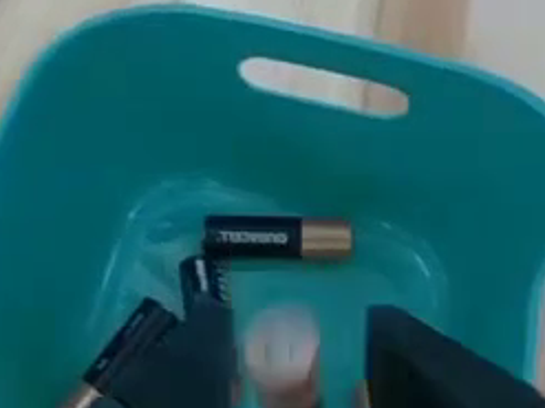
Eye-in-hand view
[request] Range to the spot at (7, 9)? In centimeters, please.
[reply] approximately 28.1 cm
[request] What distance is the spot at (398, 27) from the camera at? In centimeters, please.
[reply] approximately 28.6 cm
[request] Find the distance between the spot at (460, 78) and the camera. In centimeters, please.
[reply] approximately 18.4 cm
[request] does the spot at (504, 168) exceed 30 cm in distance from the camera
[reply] no
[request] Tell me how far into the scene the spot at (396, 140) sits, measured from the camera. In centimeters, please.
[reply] approximately 21.0 cm
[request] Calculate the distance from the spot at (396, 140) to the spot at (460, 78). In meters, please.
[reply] approximately 0.031 m
